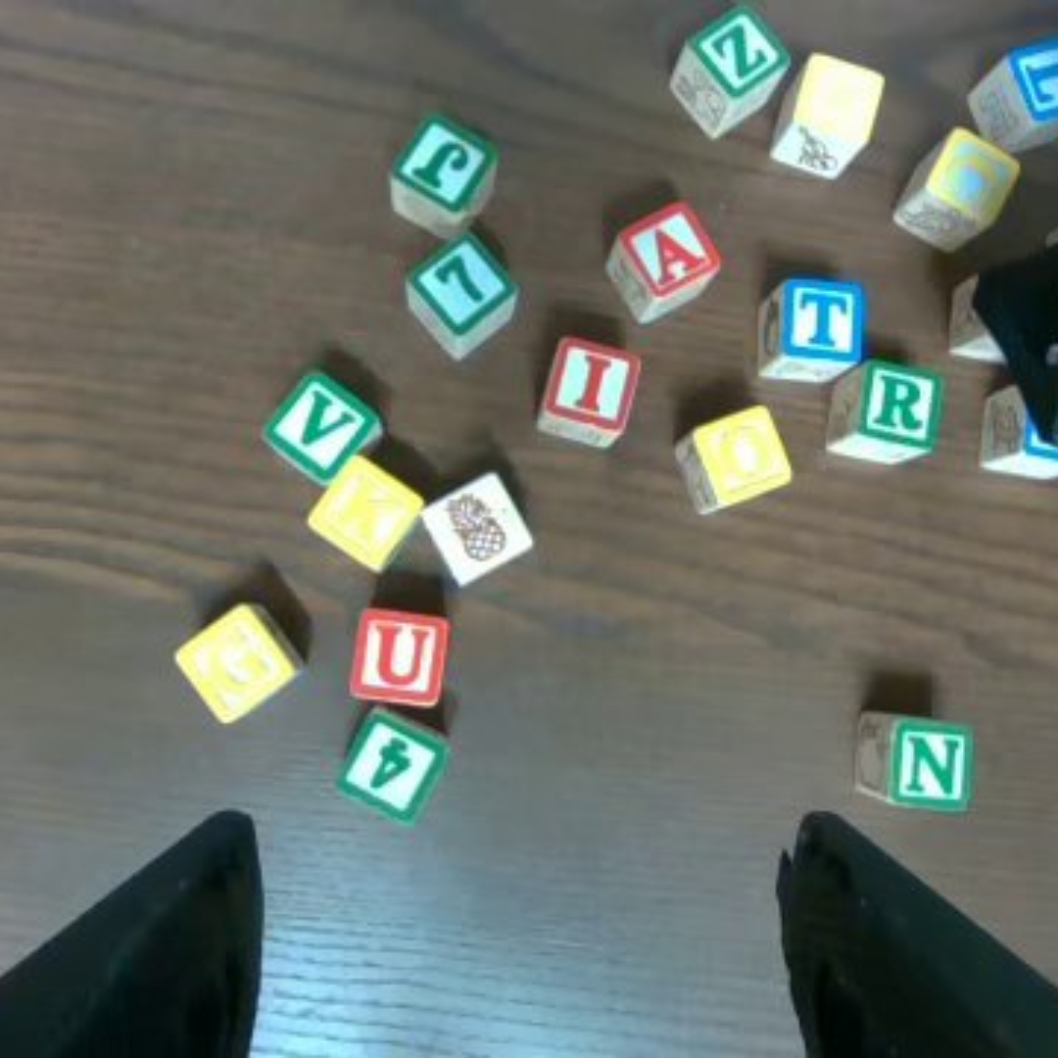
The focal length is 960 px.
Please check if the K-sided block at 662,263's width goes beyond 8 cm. no
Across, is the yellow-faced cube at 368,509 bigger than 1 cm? yes
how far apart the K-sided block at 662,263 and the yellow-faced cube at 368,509 Close to 14.0 cm.
